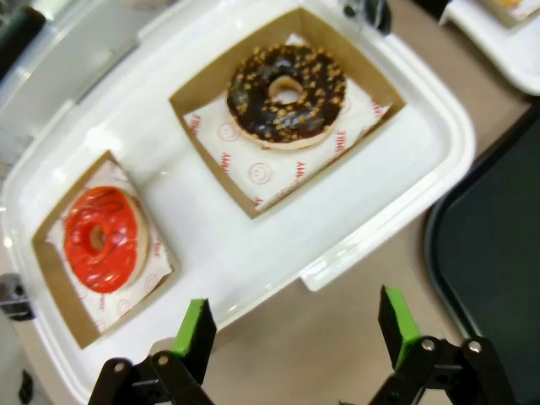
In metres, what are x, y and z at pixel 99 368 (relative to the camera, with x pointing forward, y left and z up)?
(0.251, 0.176, -0.167)

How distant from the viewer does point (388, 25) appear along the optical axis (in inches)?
7.97

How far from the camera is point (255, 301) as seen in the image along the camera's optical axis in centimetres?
22.6

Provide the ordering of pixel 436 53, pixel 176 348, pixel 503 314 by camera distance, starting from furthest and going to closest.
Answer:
pixel 436 53 > pixel 503 314 > pixel 176 348

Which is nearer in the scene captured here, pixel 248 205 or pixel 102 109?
pixel 248 205

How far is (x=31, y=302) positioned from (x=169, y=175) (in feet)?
0.712

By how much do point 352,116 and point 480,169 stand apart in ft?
0.387

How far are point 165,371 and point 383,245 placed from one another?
189 mm

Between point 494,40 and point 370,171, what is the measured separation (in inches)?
7.58

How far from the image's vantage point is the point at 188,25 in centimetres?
28.3

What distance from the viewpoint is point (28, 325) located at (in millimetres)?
292

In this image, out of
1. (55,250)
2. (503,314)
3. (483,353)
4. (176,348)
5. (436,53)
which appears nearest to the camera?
(483,353)

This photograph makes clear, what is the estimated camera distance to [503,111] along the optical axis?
214 mm

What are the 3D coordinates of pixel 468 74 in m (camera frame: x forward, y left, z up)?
(0.224, -0.186, 0.124)

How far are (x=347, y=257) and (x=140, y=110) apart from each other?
9.45 inches

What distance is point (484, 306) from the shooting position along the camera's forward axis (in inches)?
7.91

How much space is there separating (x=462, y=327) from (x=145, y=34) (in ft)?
1.339

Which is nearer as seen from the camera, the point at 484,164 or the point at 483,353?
the point at 483,353

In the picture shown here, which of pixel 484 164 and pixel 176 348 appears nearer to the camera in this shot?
pixel 176 348

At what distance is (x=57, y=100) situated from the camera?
27.0 cm

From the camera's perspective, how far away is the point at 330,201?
23.4cm

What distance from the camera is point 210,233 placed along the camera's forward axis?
0.819 ft

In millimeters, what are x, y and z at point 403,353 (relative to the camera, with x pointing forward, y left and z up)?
(93, -47, -52)
